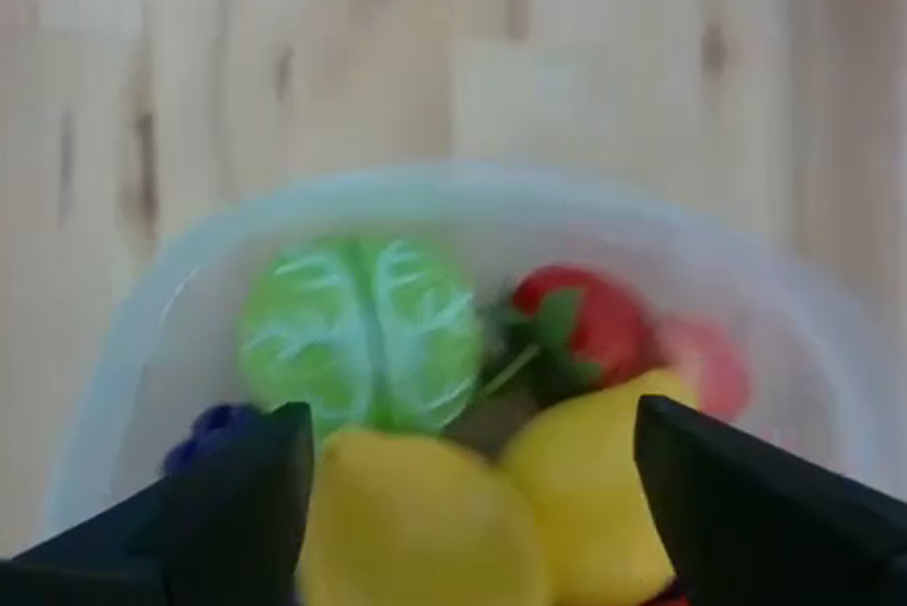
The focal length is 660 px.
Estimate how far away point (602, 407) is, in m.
0.135
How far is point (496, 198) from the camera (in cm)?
17.7
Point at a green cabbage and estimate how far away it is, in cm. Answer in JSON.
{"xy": [359, 333], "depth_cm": 12.9}
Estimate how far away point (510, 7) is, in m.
0.180
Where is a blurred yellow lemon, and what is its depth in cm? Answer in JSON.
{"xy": [414, 551], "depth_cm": 12.4}
